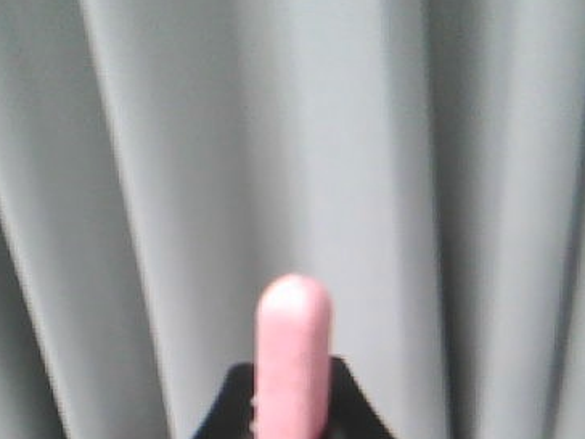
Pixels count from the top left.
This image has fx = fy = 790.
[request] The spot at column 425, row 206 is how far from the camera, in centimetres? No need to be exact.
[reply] ~42 centimetres
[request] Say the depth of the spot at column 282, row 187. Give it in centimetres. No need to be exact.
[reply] ~46 centimetres
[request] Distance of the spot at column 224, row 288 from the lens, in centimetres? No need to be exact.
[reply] ~49 centimetres
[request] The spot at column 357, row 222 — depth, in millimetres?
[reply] ~437 millimetres
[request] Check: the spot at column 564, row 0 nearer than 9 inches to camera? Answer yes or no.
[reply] no
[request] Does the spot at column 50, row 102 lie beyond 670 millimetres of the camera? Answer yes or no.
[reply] no
